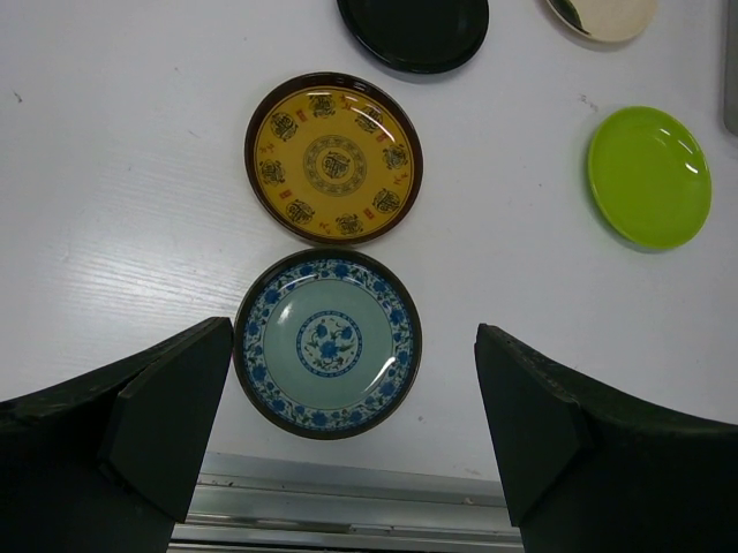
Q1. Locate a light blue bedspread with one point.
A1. I can't see the light blue bedspread here.

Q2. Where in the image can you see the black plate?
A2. x=415, y=29

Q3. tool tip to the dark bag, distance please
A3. I can't spot any dark bag.

